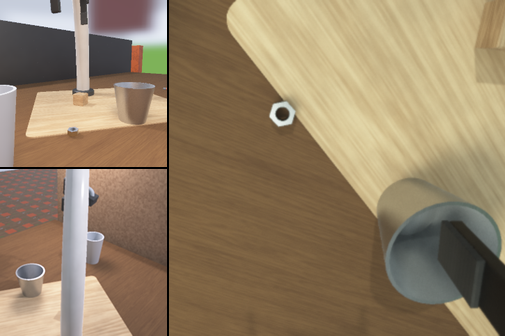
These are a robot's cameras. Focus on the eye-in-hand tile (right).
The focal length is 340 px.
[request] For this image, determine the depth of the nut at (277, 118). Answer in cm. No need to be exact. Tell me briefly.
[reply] Around 29 cm.
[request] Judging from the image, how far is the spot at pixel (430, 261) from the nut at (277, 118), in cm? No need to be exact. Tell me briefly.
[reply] Looks like 19 cm.
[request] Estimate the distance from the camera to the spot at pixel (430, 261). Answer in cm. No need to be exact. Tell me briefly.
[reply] Maybe 31 cm.
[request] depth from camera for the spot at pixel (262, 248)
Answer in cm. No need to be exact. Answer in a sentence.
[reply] It's 34 cm away.
